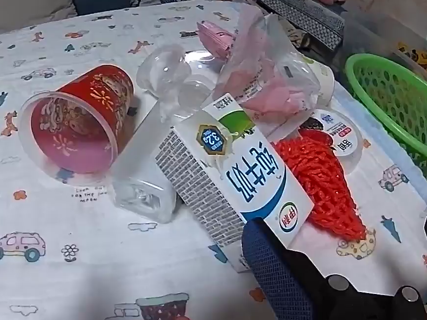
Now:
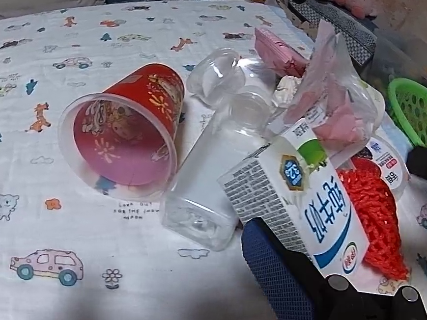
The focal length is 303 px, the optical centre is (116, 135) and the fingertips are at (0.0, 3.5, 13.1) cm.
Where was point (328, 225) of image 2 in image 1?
[257, 186]
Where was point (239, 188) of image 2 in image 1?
[166, 159]
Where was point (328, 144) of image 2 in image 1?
[267, 117]
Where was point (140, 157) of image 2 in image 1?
[95, 148]
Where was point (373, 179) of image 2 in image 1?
[313, 144]
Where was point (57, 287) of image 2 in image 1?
[23, 263]
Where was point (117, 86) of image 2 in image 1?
[66, 86]
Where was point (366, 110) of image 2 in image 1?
[307, 83]
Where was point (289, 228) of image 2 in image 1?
[212, 189]
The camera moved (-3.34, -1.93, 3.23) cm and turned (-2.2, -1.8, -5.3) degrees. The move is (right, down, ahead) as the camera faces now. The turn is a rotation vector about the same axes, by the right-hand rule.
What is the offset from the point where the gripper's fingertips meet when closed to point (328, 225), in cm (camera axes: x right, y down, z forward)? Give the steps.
Same point in image 1: (257, 186)
Lens distortion: too large to triangulate
Estimated depth ~ 14.1 cm
Right of the camera ~ 12.5 cm
Down from the camera ~ 5.3 cm
From the fingertips = (right, down, depth) - fingertips = (12.5, 5.3, 14.1) - (0.0, 3.5, 13.1) = (12.5, 1.8, 1.0) cm
Is that point where the fingertips would close? no
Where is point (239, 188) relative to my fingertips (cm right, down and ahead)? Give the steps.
Same point in image 1: (166, 159)
Lens distortion: too large to triangulate
Estimated depth ~ 16.4 cm
Right of the camera ~ 7.1 cm
Down from the camera ~ 3.1 cm
From the fingertips = (right, down, depth) - fingertips = (7.1, 3.1, 16.4) - (0.0, 3.5, 13.1) = (7.1, -0.4, 3.3) cm
Is that point where the fingertips would close? no
